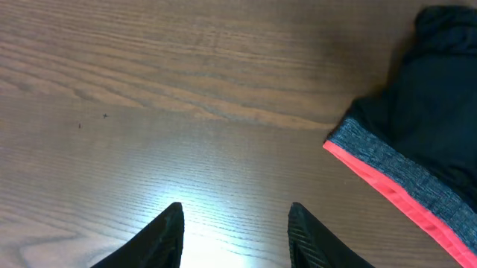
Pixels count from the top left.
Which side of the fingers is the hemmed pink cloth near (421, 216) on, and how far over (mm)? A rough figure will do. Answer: right: 219
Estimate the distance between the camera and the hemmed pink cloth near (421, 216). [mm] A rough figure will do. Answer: 284
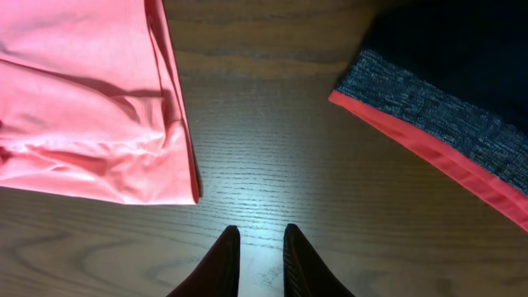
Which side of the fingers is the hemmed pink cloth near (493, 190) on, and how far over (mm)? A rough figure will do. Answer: right: 185
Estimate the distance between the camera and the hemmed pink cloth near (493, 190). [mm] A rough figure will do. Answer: 212
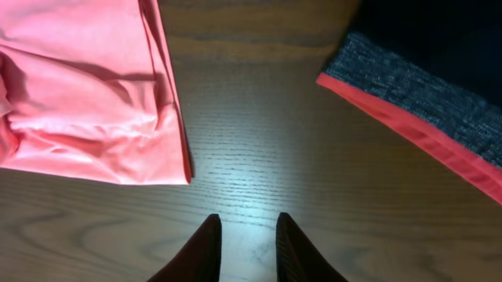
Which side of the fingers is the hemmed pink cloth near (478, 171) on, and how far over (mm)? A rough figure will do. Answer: right: 189
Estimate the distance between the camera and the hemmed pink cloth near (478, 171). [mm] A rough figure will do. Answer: 208
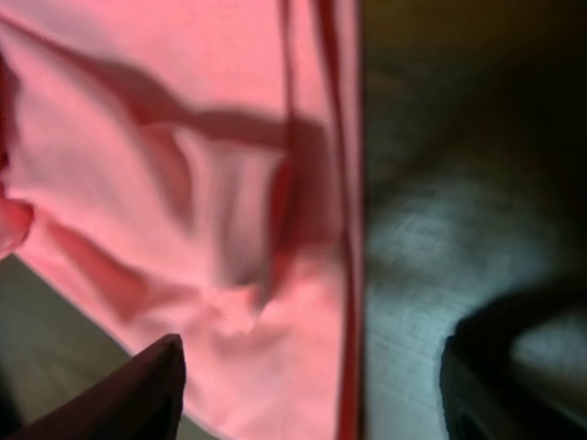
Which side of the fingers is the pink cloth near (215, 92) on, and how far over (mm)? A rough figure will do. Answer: left: 26
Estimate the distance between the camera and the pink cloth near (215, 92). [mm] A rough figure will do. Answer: 105
